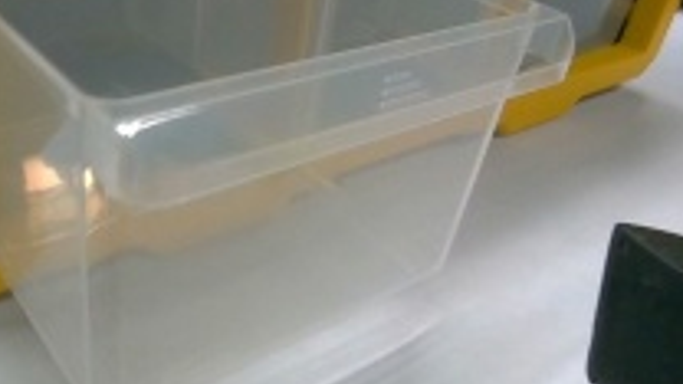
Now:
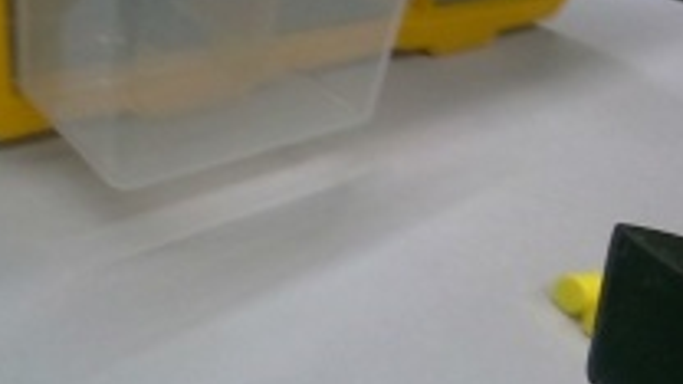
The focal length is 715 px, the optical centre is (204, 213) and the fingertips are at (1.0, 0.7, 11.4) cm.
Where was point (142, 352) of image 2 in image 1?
out of view
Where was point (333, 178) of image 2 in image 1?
[392, 339]
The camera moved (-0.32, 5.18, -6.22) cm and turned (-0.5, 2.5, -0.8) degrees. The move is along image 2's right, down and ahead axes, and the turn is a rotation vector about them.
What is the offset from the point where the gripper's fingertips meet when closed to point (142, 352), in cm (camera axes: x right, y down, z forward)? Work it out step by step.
Same point in image 1: out of view, so can't triangulate
Estimated depth ≈ 20.0 cm
Right of the camera = (x − centre x) × depth / focal length = (142 − 204) × 20.0 / 715 = -1.7 cm
Down from the camera = (y − centre y) × depth / focal length = (352 − 213) × 20.0 / 715 = 3.9 cm
Offset = (right, down, depth) − fingertips = (-1.7, 3.9, 20.0) − (1.0, 0.7, 11.4) = (-2.7, 3.2, 8.6) cm
Would closing now pinch that exact spot? no
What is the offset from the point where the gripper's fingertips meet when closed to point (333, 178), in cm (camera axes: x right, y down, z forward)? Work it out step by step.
Same point in image 1: (392, 339)
Lens distortion: small
Corrected for the turn = (392, 339) rotated by (0.5, -2.5, 0.8) degrees = (357, 334)
Disparity in y = 334 − 178 = 156 px
Pixels from centre = 334 − 213 = 121 px
Depth = (focal length × move down − pixels from centre × move ahead) / disparity = (715 × 5.18 − 121 × (-6.22)) / 156 = (3703.7 − (-752.62)) / 156 = 4456.32 / 156 = 28.6 cm
Right of the camera = (x − centre x) × depth / focal length = (333 − 204) × 28.6 / 715 = 5.2 cm
Down from the camera = (y − centre y) × depth / focal length = (178 − 213) × 28.6 / 715 = -1.4 cm
Offset = (right, down, depth) − fingertips = (5.2, -1.4, 28.6) − (1.0, 0.7, 11.4) = (4.2, -2.1, 17.2) cm
Would closing now pinch that exact spot? no
